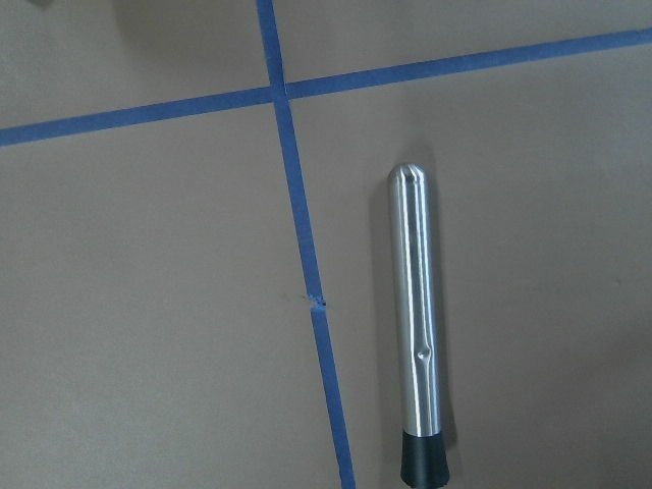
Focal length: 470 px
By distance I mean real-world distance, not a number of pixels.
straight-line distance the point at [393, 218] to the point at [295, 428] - 157 mm
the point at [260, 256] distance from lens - 305 mm
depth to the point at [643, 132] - 312 mm
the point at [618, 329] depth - 329 mm
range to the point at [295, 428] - 322 mm
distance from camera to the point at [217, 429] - 319 mm
